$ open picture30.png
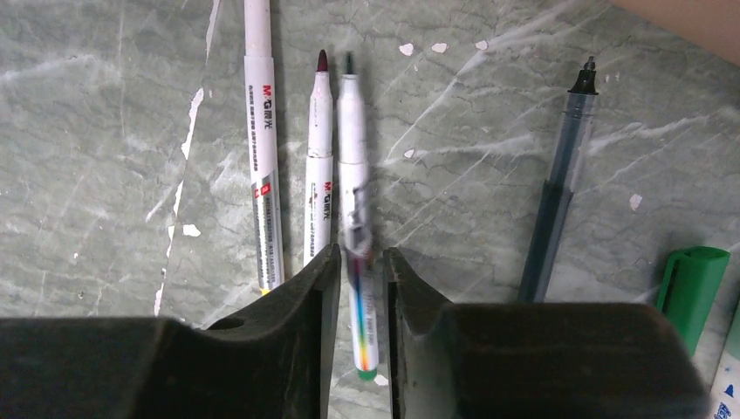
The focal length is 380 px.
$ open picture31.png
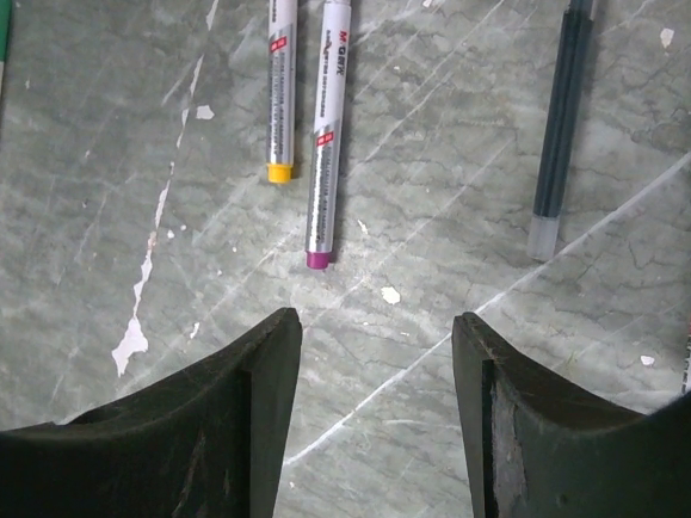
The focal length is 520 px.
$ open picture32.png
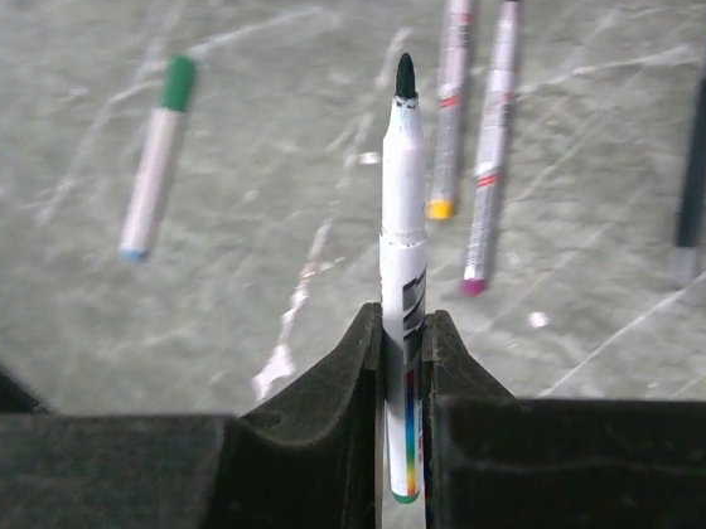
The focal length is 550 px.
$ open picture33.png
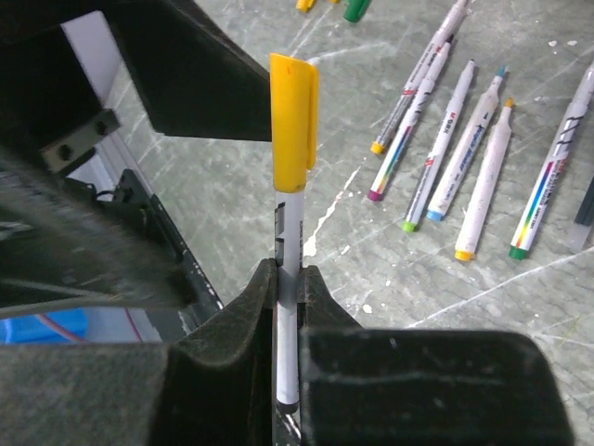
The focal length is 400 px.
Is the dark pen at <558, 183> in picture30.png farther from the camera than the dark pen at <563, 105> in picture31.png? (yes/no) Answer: no
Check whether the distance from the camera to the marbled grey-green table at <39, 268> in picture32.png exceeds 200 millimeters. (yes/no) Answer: yes
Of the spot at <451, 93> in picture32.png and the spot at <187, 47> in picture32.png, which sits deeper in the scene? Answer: the spot at <187, 47> in picture32.png
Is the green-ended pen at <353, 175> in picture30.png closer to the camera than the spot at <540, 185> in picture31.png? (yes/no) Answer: yes
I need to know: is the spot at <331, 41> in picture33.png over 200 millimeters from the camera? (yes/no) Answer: yes
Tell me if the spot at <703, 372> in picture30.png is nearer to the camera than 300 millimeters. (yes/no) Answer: yes
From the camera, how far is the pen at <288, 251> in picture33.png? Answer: 136 millimeters
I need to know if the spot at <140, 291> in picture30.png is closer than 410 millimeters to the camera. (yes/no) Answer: yes
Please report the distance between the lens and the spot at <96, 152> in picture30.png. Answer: 166 millimeters
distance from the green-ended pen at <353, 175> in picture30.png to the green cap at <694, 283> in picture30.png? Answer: 121 millimeters
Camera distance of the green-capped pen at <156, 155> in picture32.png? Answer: 325 millimeters
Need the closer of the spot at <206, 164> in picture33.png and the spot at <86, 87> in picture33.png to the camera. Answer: the spot at <86, 87> in picture33.png
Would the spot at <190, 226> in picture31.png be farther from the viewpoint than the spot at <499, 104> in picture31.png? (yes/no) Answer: yes
